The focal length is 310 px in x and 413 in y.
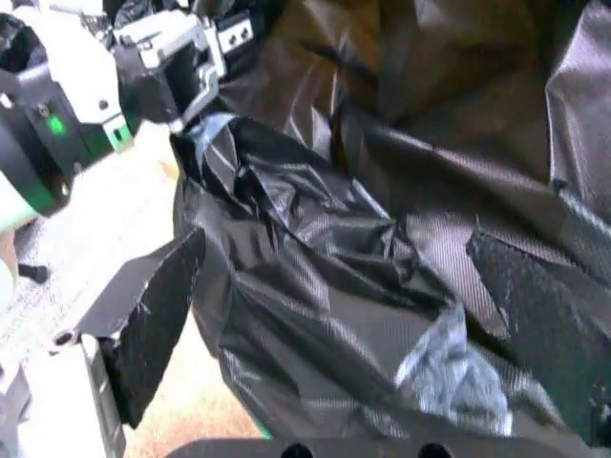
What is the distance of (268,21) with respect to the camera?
0.235m

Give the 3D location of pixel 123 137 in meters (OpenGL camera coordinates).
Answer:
(-0.106, 0.041, -0.185)

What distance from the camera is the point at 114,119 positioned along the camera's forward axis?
0.575 feet

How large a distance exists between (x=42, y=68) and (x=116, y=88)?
3.2 cm

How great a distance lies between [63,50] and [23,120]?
35mm

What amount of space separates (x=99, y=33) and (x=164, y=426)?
0.465 meters

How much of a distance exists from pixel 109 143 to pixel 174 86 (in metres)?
0.047

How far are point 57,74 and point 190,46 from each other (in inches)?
2.67

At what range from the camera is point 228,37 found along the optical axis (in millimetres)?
209

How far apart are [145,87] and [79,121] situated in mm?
37

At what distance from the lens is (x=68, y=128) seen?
166 millimetres

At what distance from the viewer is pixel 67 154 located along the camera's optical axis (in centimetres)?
17.1

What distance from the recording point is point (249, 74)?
23.6 cm

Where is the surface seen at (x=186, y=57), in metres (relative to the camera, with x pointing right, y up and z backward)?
(-0.068, 0.077, -0.184)

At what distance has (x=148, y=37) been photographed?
6.70 inches

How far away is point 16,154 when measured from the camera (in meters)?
0.158

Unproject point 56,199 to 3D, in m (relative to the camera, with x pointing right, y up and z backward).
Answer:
(-0.140, 0.013, -0.176)

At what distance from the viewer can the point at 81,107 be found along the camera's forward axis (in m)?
0.164
